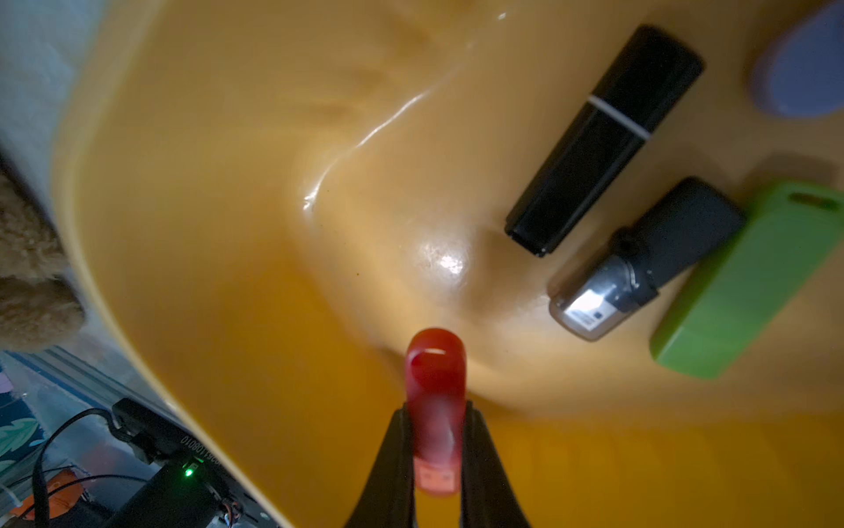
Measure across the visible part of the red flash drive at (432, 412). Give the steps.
Physical size ≈ 1.4 cm
Opposite edges: (408, 412), (464, 412)
Apparent size = 464 − 408 = 56 px
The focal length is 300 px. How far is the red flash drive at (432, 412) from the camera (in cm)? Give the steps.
Depth = focal length × physical size / apparent size = 300 × 1.4 / 56 = 7.5 cm
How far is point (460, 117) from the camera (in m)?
0.09
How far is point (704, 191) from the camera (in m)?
0.08
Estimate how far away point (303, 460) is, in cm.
9.2
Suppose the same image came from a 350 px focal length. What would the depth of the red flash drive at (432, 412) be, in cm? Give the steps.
Depth = focal length × physical size / apparent size = 350 × 1.4 / 56 = 8.7 cm
